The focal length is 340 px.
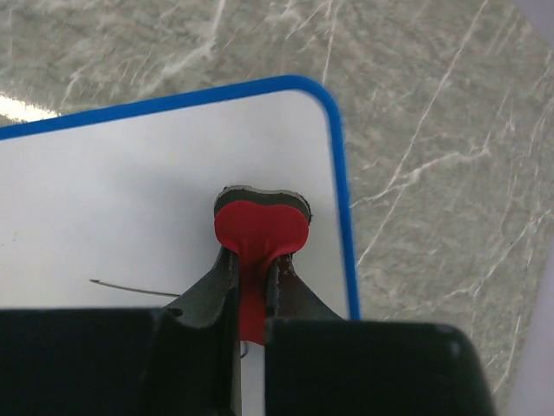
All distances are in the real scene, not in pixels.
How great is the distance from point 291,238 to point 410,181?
307 mm

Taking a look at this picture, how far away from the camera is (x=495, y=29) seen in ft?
1.432

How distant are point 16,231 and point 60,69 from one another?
0.110 m

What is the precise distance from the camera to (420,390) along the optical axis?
0.116 ft

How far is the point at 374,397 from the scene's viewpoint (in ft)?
0.118

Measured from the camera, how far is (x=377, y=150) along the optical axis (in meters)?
0.361

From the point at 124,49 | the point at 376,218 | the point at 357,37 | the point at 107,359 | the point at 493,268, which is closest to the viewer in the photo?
the point at 107,359

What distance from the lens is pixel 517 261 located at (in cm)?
52.2

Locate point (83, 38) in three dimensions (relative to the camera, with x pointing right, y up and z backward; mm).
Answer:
(-130, 114, -227)

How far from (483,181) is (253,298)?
1.456 ft

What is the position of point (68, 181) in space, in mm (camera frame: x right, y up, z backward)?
(-114, 14, -183)

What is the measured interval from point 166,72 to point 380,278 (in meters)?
0.298

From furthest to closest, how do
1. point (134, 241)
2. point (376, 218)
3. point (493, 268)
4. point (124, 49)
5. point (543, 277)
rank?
point (543, 277) → point (493, 268) → point (376, 218) → point (124, 49) → point (134, 241)

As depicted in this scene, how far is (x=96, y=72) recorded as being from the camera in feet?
0.761

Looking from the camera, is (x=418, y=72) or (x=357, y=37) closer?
(x=357, y=37)

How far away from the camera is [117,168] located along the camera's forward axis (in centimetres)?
17.8

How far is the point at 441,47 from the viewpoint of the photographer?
1.287 ft

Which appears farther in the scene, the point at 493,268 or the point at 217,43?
the point at 493,268

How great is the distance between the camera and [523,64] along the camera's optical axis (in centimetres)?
47.6

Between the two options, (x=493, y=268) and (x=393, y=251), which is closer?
(x=393, y=251)

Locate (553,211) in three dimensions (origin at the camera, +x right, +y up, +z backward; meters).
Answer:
(0.460, -0.007, -0.562)

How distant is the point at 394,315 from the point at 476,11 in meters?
0.383

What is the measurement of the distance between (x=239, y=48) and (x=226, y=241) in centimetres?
21.1
